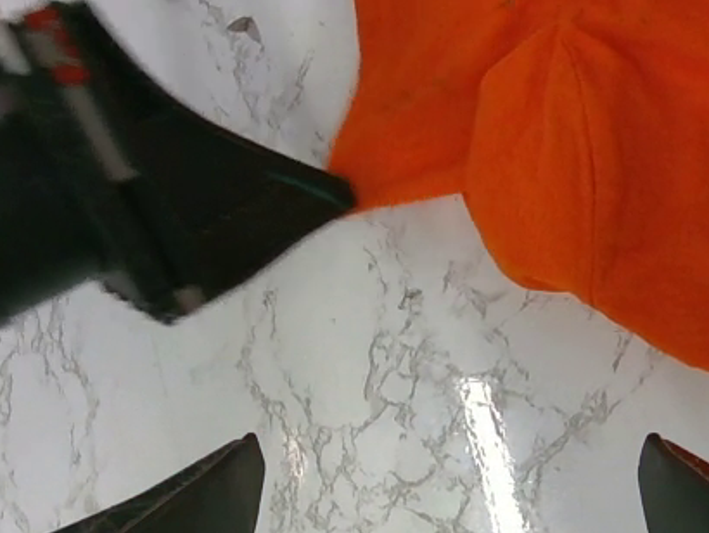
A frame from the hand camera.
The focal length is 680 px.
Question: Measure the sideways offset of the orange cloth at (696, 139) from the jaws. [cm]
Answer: Right: 8.5 cm.

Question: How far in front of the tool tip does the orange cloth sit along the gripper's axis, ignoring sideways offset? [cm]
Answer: 12.5 cm.

